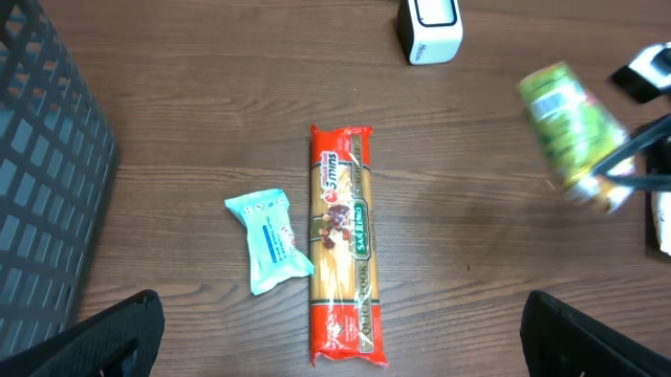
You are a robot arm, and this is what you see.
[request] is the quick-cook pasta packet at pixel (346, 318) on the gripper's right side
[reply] yes
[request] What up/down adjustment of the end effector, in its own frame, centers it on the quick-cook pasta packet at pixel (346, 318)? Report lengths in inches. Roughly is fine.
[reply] 9 inches down
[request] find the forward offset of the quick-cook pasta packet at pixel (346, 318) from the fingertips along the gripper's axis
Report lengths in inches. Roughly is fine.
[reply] 8 inches
